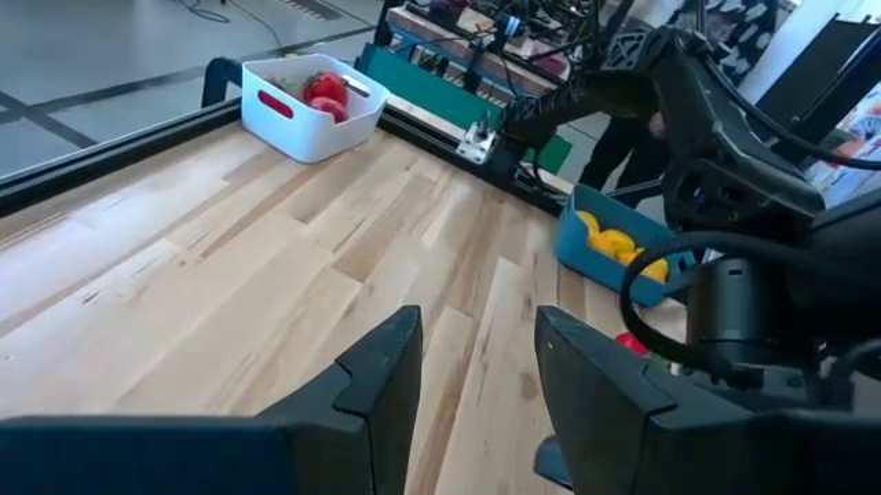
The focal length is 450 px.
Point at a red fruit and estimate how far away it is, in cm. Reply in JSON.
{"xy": [325, 84], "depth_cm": 67.1}
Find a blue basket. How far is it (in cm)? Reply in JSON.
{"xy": [585, 260], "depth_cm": 63.0}
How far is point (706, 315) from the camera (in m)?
0.23
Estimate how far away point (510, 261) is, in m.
0.61
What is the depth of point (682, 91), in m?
0.34
